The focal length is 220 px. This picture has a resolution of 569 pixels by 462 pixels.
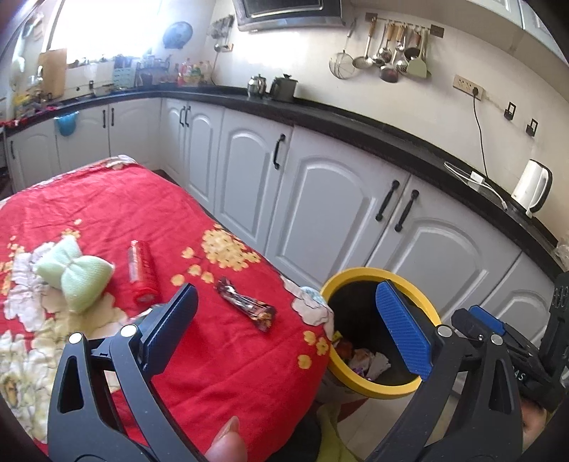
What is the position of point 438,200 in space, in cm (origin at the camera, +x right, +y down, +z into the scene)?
(38.7, -6.6, 44.8)

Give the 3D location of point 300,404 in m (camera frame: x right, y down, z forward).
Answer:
(0.017, 0.191, 0.177)

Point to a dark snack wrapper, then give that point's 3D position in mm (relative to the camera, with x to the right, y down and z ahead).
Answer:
[247, 308], at (-40, 91, 228)

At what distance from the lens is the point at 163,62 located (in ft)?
4.38

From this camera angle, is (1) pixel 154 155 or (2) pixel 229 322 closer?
(2) pixel 229 322

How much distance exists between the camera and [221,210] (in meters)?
1.10

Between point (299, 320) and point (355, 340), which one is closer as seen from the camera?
point (299, 320)

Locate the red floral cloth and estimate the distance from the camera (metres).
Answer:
(221,355), 0.187 metres

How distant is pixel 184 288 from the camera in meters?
0.10

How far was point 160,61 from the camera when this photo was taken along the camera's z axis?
1314 mm

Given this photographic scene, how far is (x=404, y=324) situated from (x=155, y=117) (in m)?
1.75

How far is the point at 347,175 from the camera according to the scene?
0.60 metres

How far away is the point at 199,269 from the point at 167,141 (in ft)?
4.67

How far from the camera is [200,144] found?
1.05 meters

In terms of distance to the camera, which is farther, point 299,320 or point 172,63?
point 172,63

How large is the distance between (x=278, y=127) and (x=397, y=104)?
657 millimetres

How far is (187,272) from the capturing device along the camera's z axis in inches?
10.30

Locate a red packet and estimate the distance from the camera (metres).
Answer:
(141, 272), 0.217 metres

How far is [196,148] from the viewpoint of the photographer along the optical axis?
1.09 m

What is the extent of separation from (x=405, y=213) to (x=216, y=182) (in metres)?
0.87
